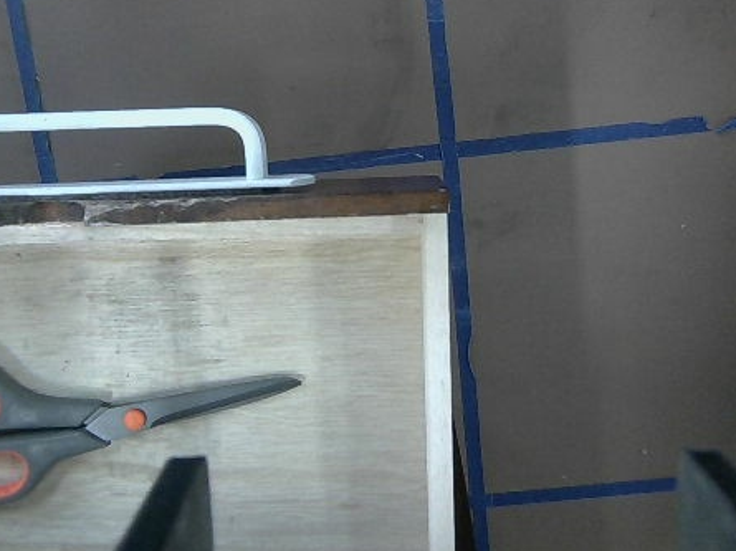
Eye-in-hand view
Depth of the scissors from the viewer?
Approximately 352 millimeters.

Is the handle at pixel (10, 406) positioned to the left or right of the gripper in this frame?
The answer is left.

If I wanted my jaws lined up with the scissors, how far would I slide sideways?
Roughly 188 millimeters left.

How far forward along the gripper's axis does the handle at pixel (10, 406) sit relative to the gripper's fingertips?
Close to 189 millimeters.

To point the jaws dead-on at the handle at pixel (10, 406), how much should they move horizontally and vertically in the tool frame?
Shift 184 millimeters left and 60 millimeters down.

